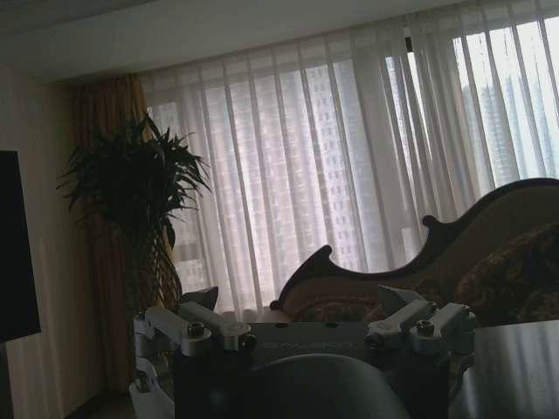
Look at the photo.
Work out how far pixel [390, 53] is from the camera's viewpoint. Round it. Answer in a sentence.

The depth is 2.4 m.

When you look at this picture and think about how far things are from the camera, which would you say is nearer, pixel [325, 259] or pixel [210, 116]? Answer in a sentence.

It's pixel [325, 259].

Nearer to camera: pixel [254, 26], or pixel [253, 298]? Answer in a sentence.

Pixel [254, 26] sits closer.

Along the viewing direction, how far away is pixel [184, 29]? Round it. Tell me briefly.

About 1.9 m.

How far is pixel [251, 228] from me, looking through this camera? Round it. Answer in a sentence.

It's about 2.4 m away.

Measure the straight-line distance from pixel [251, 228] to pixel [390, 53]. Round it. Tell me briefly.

Around 1.6 m.

